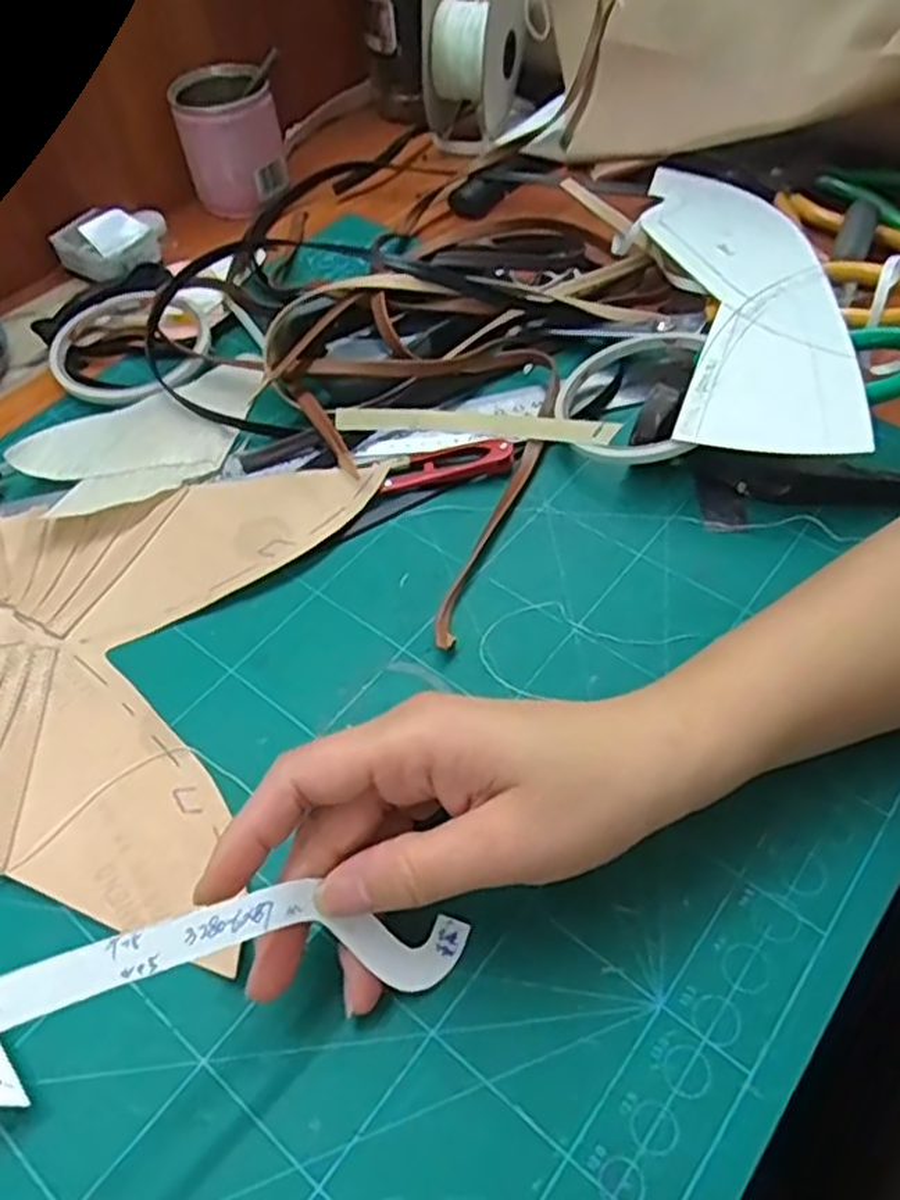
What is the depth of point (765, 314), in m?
0.423
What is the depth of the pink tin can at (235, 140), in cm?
55.1
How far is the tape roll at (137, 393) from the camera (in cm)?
46.1
